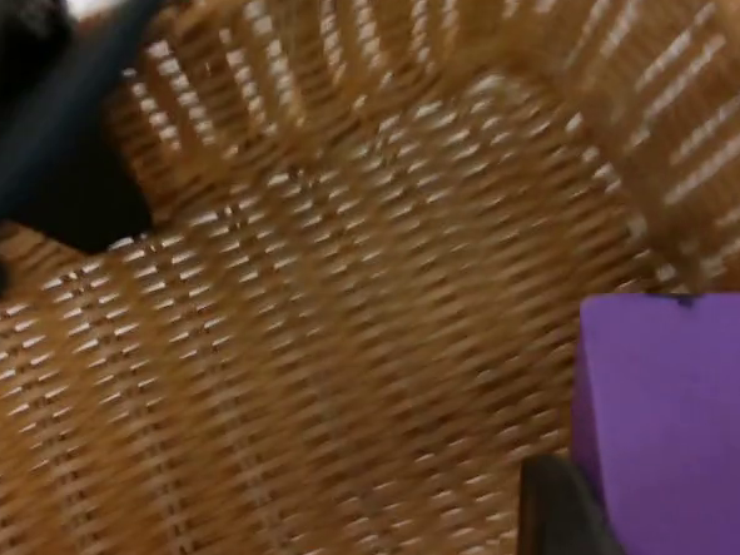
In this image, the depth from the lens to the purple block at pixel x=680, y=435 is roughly 10.3 centimeters.
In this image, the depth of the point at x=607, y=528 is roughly 9.2 centimeters.
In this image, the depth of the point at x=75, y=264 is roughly 26.1 centimeters.
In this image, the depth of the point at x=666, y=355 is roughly 11.0 centimeters.
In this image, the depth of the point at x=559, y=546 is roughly 8.7 centimeters.
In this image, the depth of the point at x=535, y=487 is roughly 10.4 centimeters.
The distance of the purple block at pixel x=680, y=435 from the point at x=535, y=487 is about 2.1 centimeters.
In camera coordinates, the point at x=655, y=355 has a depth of 11.1 centimeters.
